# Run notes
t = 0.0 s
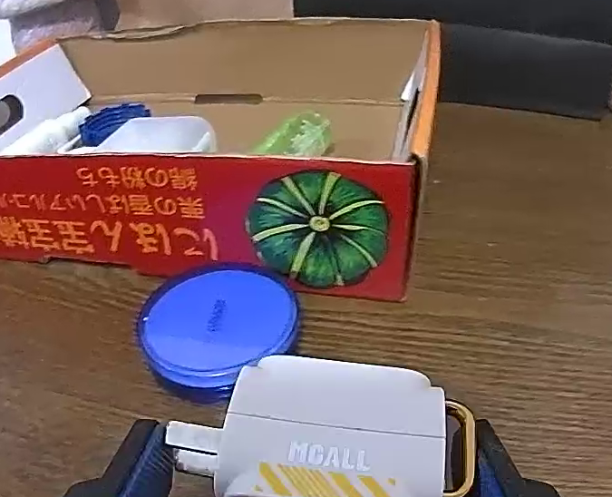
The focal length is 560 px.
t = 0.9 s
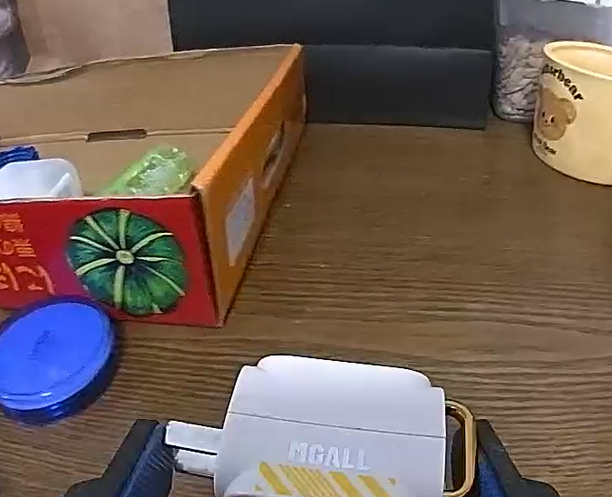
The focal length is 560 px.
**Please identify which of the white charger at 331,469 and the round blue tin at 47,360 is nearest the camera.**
white charger

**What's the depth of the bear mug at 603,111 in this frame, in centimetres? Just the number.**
30.7

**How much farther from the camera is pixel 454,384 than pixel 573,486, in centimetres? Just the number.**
4.5

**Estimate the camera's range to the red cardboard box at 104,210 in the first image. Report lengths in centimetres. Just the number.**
24.2

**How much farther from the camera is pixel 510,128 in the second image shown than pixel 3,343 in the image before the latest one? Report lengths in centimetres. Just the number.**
18.0

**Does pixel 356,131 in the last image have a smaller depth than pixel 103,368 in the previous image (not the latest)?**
No

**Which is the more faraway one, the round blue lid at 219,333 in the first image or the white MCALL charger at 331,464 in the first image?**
round blue lid

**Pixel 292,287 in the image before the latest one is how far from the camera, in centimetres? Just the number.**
24.7

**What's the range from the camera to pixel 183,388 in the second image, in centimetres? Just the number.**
22.0

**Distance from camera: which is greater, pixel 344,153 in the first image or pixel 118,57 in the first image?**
pixel 118,57 in the first image

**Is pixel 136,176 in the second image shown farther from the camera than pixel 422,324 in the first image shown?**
Yes

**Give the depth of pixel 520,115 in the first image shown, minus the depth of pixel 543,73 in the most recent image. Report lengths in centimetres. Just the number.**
6.0

